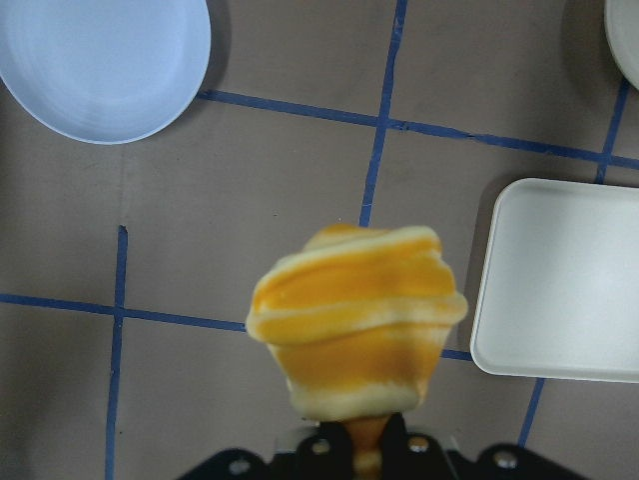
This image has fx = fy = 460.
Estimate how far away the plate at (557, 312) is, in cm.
52.4
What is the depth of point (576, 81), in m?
0.461
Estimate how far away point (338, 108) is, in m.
0.459
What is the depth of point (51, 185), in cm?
46.8
